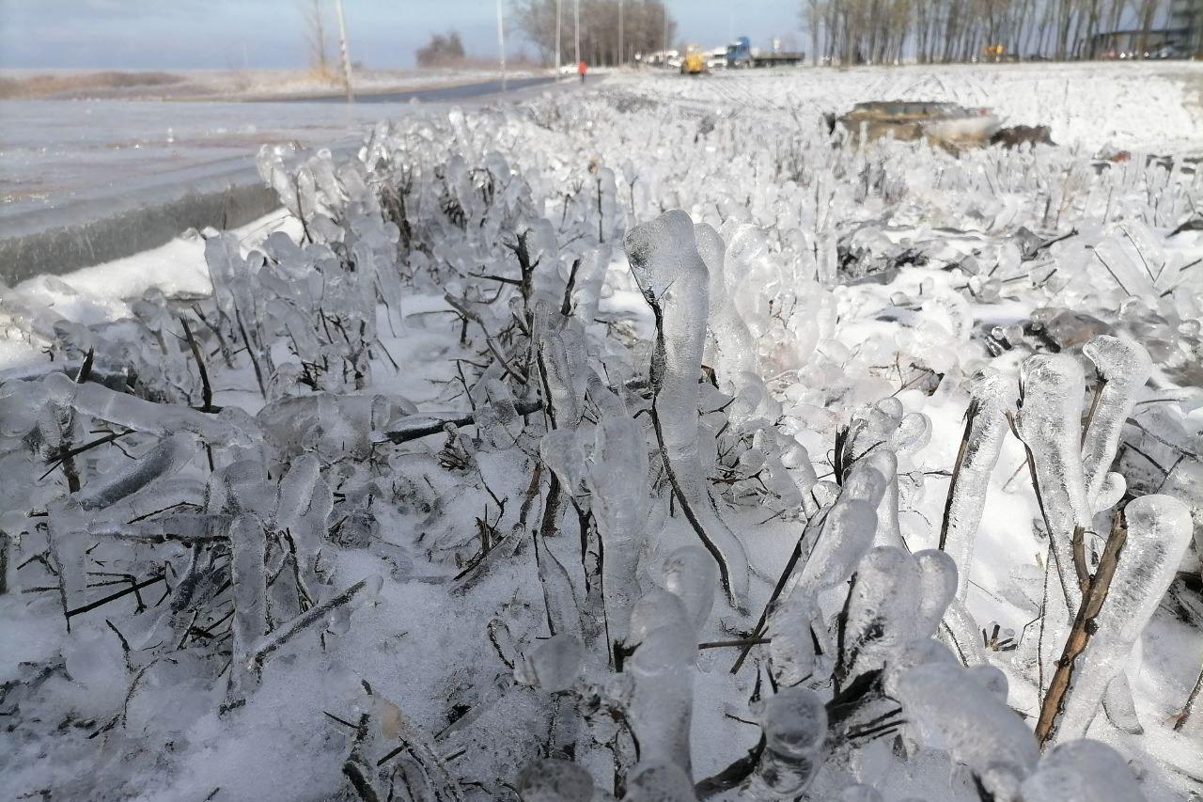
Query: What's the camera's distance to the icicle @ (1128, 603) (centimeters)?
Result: About 44.5 centimeters
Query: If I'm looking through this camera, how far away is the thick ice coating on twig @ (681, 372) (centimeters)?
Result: About 53.6 centimeters
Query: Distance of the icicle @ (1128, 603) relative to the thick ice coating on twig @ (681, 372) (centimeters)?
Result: About 25.7 centimeters
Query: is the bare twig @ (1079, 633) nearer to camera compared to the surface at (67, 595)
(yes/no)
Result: Yes
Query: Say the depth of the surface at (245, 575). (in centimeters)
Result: About 51.9 centimeters
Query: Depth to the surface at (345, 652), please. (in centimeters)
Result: About 56.2 centimeters
